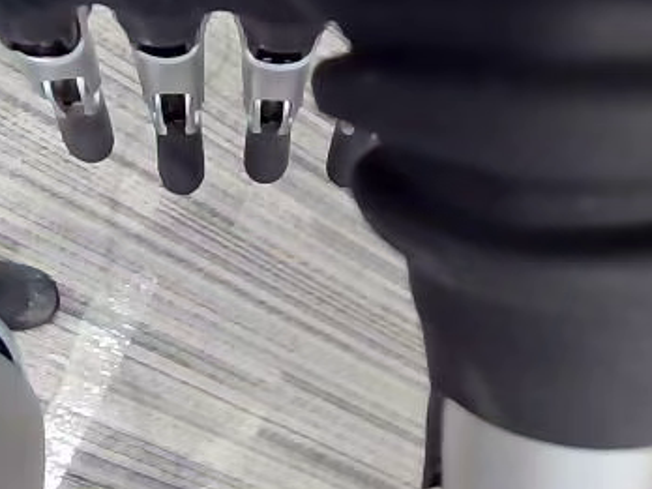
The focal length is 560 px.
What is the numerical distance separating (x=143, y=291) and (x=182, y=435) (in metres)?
0.159

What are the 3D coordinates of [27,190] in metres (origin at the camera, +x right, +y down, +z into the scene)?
(-0.290, -0.052, 0.513)

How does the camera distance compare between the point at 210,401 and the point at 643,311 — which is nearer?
the point at 643,311

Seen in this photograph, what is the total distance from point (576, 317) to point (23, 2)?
0.090m

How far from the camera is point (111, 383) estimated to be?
0.543 meters

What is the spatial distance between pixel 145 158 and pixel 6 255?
169 mm

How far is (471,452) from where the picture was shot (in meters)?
0.073

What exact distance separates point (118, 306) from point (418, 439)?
0.419 m

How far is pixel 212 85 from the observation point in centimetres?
62.1

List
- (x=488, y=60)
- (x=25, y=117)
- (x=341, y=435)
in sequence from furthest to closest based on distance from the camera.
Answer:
(x=341, y=435)
(x=25, y=117)
(x=488, y=60)

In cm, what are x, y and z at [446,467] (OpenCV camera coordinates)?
(1.6, 3.1, 8.0)

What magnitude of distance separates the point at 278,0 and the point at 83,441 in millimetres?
555

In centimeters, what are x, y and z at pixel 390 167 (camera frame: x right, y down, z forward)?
(0.7, -0.8, 6.4)

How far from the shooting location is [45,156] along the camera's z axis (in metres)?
0.524

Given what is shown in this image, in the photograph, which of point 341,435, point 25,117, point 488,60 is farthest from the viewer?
point 341,435

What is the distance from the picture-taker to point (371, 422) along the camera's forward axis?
2.298 ft

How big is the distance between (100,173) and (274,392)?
308 millimetres

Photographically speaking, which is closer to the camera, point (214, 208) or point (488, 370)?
point (488, 370)

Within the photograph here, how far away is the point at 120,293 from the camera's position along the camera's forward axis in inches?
21.77

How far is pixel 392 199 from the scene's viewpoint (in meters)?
0.064

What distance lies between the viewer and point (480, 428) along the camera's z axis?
2.78 inches

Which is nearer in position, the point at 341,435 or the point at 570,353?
the point at 570,353

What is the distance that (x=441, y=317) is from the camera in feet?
0.218
